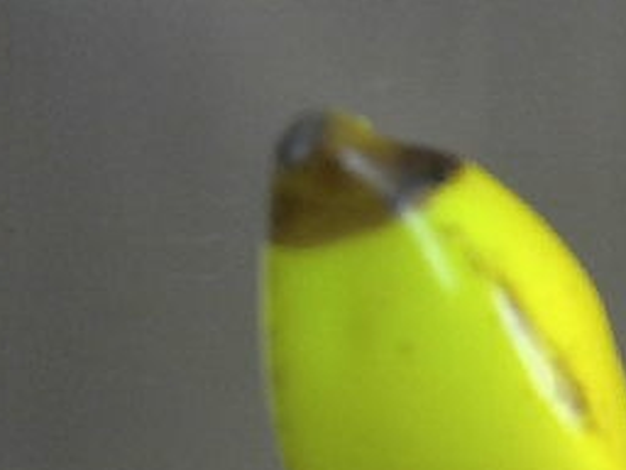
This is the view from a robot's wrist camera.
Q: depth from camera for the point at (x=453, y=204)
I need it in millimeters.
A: 103mm.
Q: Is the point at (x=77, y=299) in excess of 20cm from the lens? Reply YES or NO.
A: YES.
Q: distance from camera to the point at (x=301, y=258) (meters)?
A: 0.105m.
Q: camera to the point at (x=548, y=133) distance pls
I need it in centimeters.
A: 37.0cm.
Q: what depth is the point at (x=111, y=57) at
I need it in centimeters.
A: 46.5cm.
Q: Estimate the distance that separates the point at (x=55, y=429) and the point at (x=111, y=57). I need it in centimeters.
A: 16.0cm.
